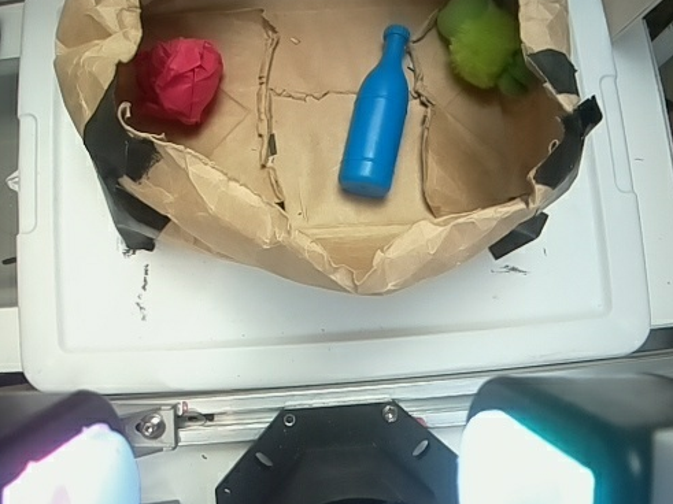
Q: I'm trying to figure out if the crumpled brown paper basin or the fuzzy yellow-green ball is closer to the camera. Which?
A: the crumpled brown paper basin
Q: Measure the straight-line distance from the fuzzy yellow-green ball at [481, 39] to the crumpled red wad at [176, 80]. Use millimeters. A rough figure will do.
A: 182 millimeters
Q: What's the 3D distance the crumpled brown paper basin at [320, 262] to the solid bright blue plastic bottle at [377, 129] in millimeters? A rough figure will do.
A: 133 millimeters
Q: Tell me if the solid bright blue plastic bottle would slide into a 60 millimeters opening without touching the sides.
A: yes
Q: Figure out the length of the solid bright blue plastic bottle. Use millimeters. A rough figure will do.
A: 114 millimeters
